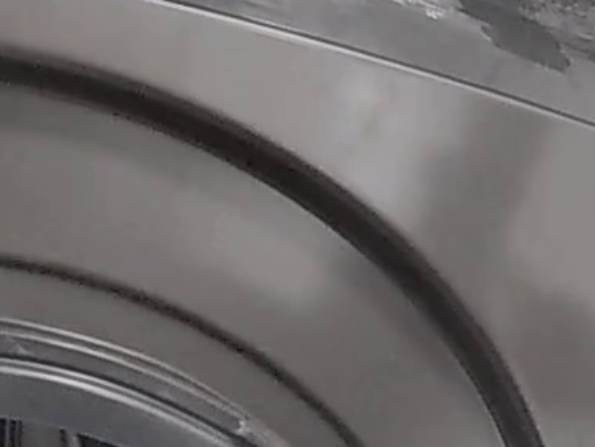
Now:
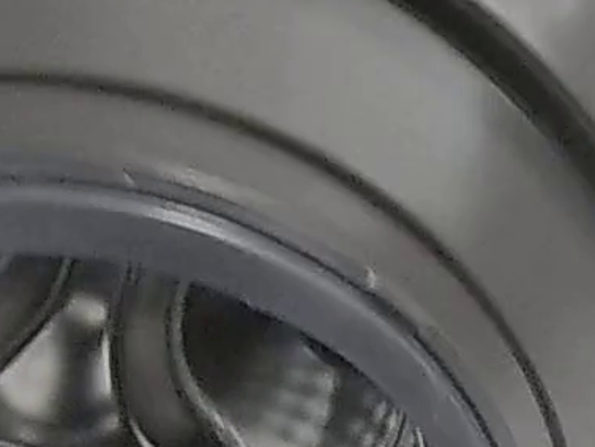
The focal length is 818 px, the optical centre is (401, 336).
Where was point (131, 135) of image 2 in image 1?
[23, 306]
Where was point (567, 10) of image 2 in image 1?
[420, 182]
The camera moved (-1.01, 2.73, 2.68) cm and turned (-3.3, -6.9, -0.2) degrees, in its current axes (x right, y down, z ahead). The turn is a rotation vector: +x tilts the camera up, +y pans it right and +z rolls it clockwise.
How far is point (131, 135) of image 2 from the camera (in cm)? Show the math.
Same point in image 1: (23, 306)
Lens distortion: too large to triangulate
Estimated depth: about 18.5 cm
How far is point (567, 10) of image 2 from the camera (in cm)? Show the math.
Same point in image 1: (420, 182)
Lens distortion: too large to triangulate
Estimated depth: about 20.1 cm
